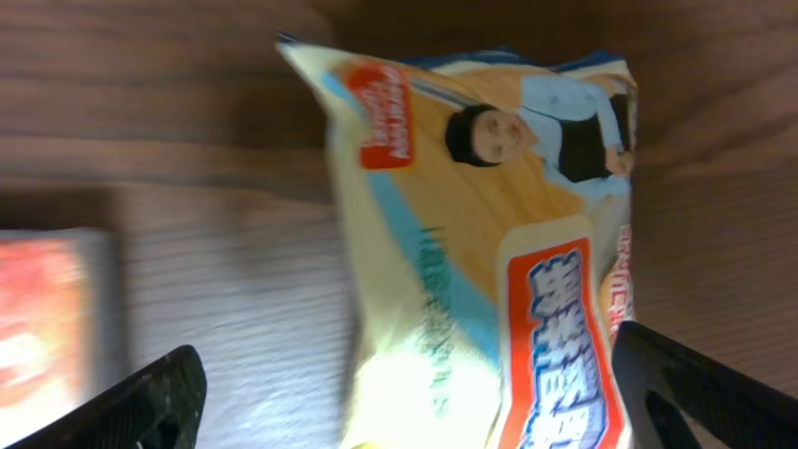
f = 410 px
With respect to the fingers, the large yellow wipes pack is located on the right.
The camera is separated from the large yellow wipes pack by 4 inches.
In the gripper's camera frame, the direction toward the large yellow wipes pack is up.
